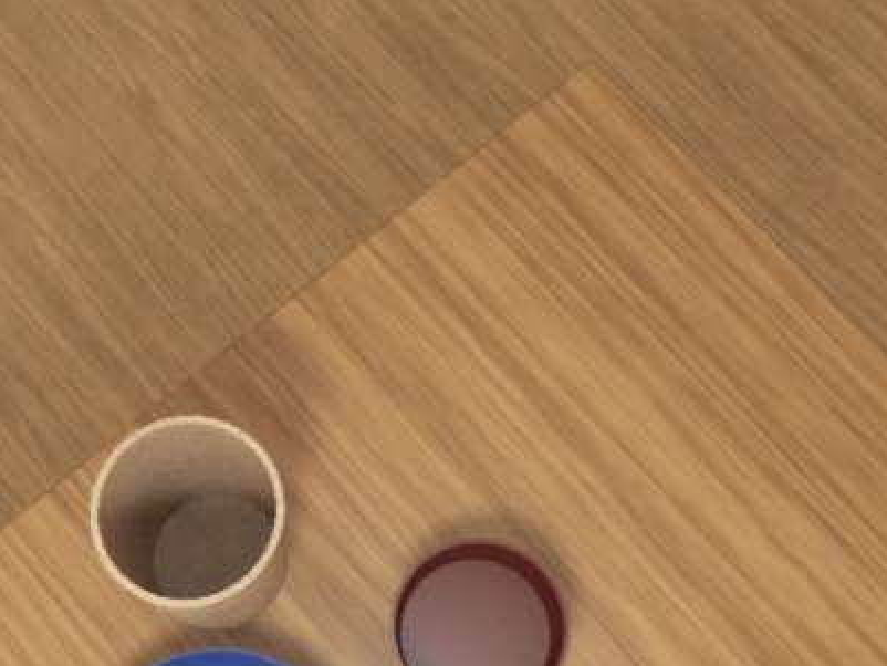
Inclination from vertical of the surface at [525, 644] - 90°
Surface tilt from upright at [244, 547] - 90°
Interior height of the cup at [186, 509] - 11 cm
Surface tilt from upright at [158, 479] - 2°
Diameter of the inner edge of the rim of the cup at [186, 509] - 6 cm
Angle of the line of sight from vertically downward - 18°
